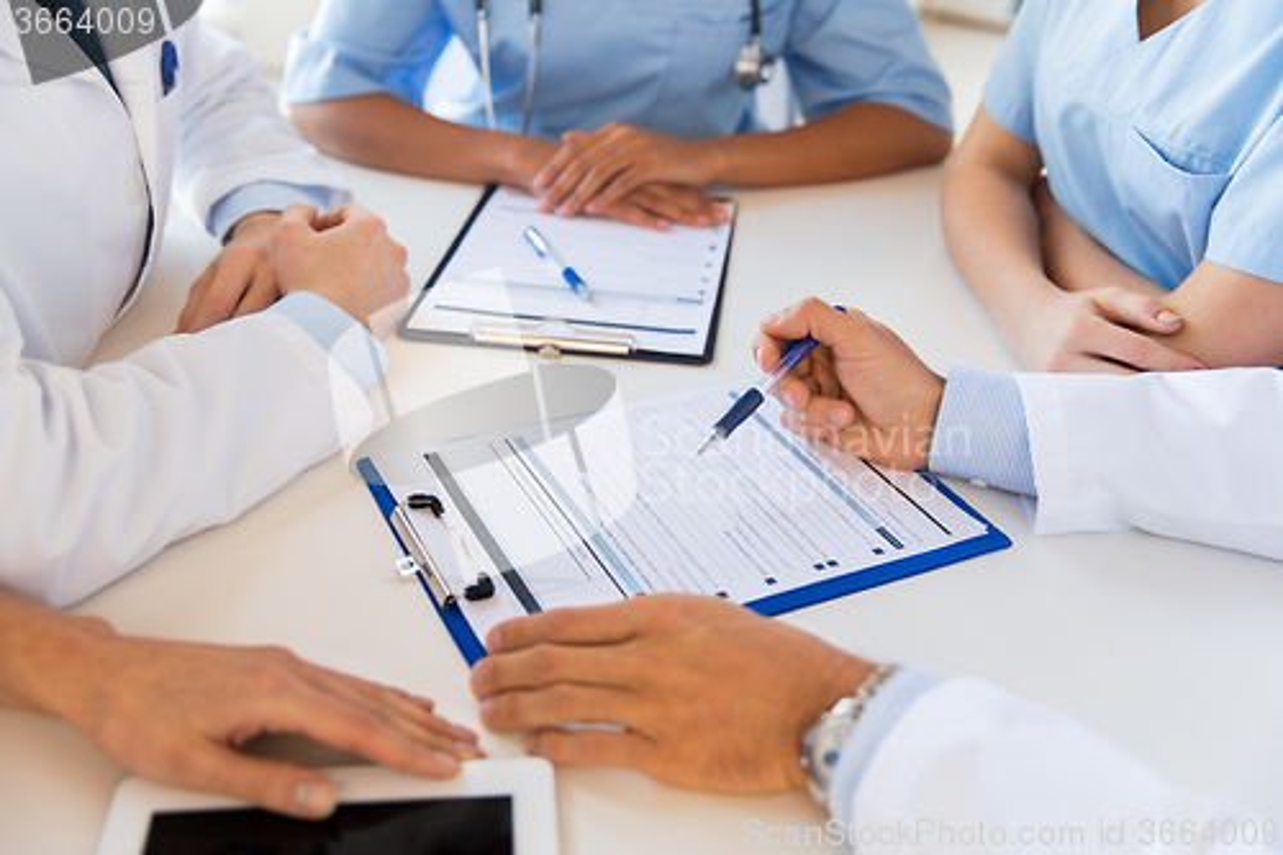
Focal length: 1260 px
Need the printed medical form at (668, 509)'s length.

0.320 metres.

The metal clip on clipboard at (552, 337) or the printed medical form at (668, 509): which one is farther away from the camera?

The metal clip on clipboard.

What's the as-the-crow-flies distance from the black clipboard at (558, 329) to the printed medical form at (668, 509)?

0.189 metres.

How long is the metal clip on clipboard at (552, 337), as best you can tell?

0.105 metres.

